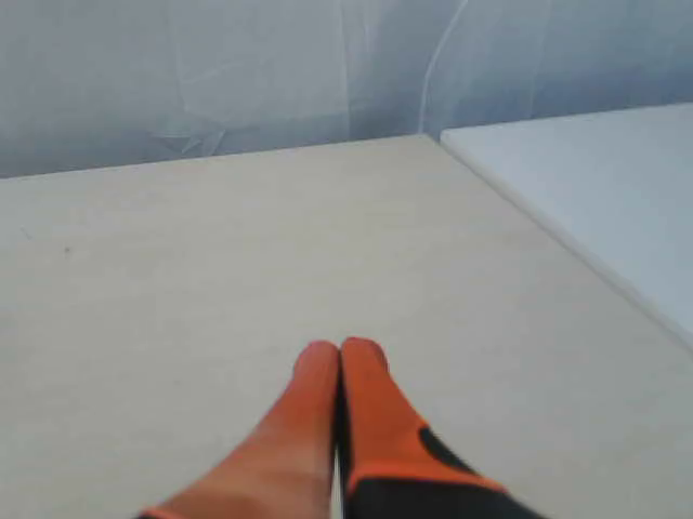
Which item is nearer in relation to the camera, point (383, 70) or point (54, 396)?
point (54, 396)

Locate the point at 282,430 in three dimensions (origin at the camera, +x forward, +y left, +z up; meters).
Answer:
(0.079, 0.009, -0.028)

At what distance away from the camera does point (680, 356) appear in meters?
0.382

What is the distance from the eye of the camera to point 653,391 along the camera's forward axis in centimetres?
35.3

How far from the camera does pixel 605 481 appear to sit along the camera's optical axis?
29.8cm

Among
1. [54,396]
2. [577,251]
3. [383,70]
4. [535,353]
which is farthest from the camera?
[383,70]

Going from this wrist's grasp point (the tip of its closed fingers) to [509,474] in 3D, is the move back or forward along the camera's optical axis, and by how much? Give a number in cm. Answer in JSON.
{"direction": "forward", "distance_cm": 18.1}

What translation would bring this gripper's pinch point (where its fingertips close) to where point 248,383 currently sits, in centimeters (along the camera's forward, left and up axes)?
(23.2, 6.3, -6.4)

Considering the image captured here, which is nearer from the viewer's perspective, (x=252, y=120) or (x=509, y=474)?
(x=509, y=474)

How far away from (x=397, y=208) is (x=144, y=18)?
33.7 centimetres

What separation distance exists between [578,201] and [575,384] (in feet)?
0.829

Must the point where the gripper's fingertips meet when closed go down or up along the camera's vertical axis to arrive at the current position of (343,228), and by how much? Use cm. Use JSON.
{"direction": "up", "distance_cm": 4.1}

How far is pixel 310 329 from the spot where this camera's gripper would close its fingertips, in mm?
280

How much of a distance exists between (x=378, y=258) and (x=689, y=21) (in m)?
0.638

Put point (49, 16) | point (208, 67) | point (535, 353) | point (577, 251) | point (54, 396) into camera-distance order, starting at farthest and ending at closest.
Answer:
1. point (208, 67)
2. point (49, 16)
3. point (577, 251)
4. point (535, 353)
5. point (54, 396)

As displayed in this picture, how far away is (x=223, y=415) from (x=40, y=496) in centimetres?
10.1

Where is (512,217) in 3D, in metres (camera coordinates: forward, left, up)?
(0.543, -0.170, 0.020)

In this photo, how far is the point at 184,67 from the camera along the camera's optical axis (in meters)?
0.614

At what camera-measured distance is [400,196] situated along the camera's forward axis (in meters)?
0.578

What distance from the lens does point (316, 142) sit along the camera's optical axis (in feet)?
2.332

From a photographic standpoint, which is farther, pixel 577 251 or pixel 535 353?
pixel 577 251

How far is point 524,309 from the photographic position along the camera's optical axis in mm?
420

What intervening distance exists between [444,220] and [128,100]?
0.385m

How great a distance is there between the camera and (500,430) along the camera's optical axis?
1.065ft

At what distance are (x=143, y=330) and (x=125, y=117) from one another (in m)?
0.333

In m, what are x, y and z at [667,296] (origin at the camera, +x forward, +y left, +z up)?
(0.424, -0.254, -0.046)

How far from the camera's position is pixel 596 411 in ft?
1.110
